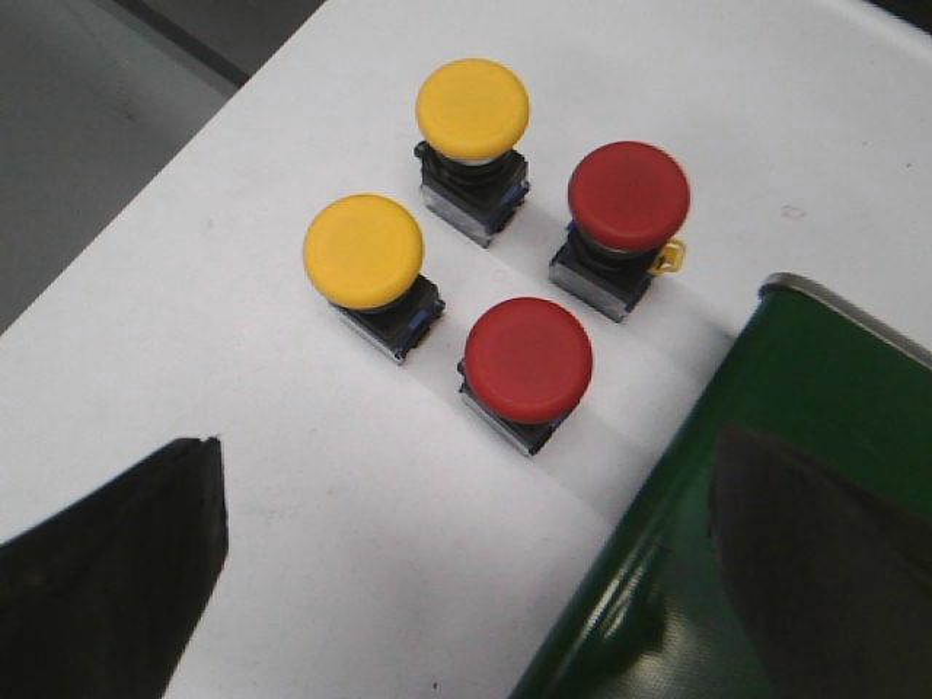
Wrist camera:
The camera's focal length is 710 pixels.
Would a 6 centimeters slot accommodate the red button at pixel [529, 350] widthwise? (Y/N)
Y.
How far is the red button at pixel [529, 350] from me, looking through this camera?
Approx. 21.2 centimeters.
